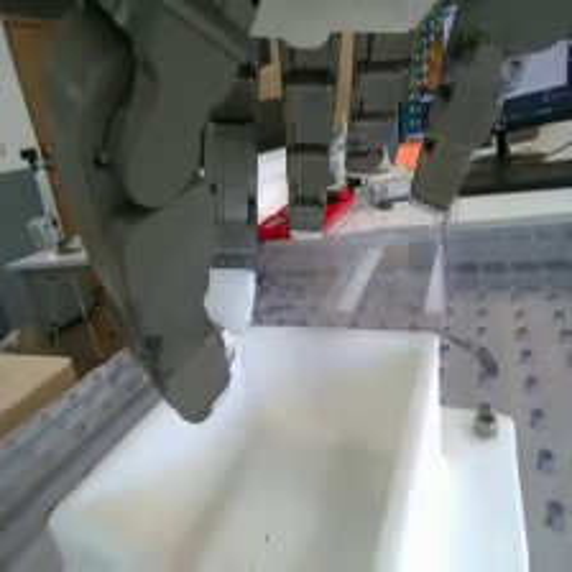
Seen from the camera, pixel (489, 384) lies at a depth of 209 mm.
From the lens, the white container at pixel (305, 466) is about 161 mm away.
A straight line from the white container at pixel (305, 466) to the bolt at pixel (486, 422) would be 85 mm long.
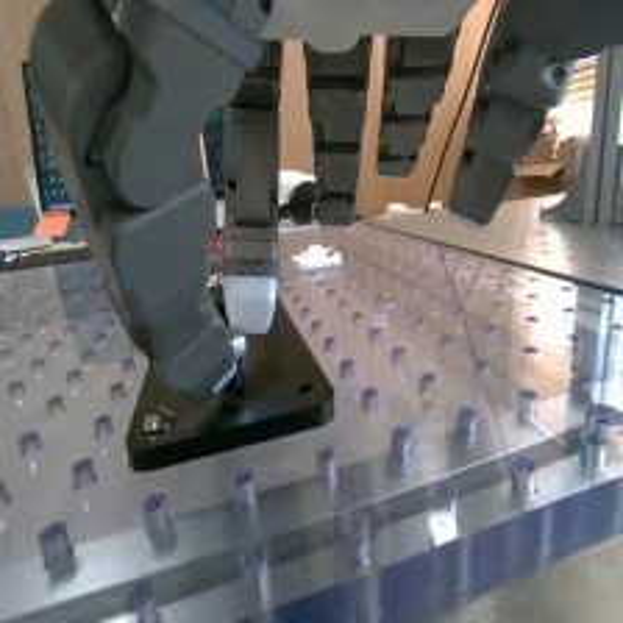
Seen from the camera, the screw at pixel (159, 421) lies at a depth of 127 mm.
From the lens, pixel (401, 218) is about 585 mm away.
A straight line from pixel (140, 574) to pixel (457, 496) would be 80 mm long.
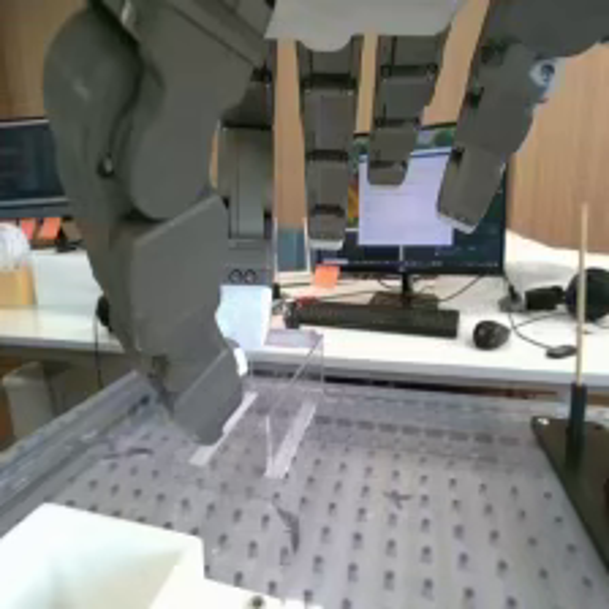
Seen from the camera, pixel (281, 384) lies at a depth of 505 mm.
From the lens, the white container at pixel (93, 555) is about 207 mm away.
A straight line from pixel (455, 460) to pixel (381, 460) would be 70 mm long.
